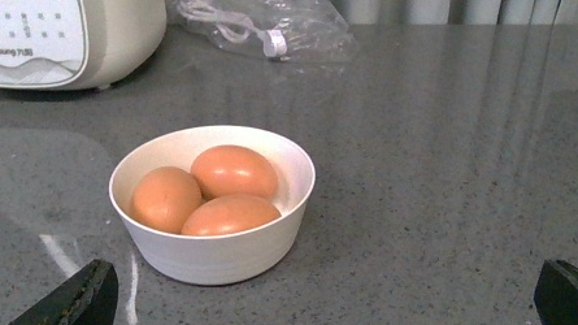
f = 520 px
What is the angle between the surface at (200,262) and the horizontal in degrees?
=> 73°.
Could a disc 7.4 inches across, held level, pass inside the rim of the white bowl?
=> No.
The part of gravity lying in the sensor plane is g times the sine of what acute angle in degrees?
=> 59°.
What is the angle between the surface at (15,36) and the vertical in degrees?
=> 1°.
